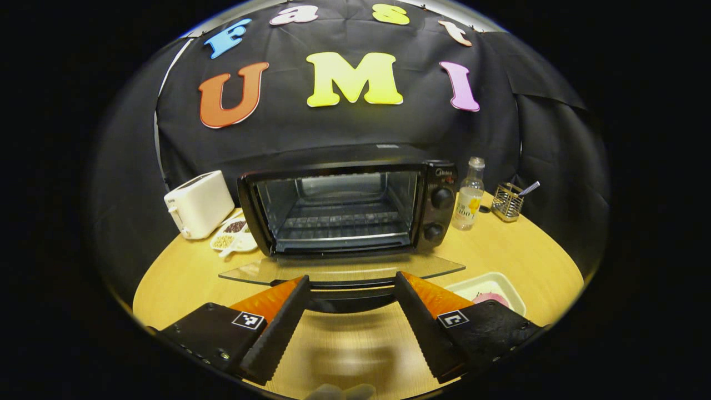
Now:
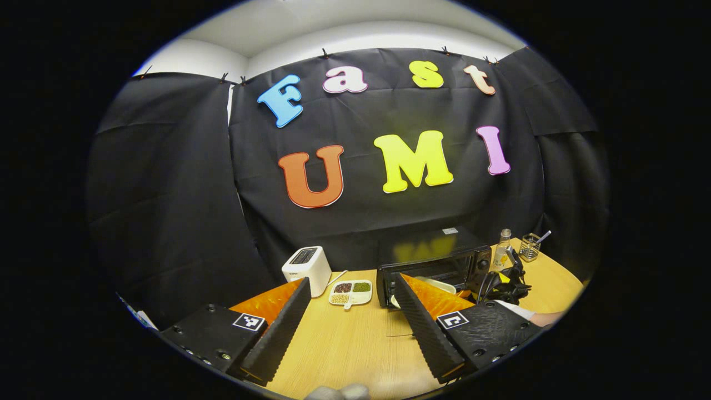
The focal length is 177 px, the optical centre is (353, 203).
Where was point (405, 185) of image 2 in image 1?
[337, 99]
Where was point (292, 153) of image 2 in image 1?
[214, 76]
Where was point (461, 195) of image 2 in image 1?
[412, 122]
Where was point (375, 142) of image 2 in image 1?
[308, 58]
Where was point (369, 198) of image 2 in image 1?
[289, 114]
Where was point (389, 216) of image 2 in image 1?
[308, 137]
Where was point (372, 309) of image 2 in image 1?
[260, 259]
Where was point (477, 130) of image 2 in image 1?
[442, 63]
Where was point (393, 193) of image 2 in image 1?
[320, 107]
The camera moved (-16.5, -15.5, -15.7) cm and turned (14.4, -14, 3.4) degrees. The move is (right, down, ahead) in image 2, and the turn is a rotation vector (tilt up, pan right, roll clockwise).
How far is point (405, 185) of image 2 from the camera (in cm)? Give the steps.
Same point in image 1: (337, 99)
Lens distortion: too large to triangulate
Estimated depth ≈ 71.2 cm
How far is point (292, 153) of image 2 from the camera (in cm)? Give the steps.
Same point in image 1: (214, 76)
Lens distortion: too large to triangulate
Estimated depth ≈ 73.9 cm
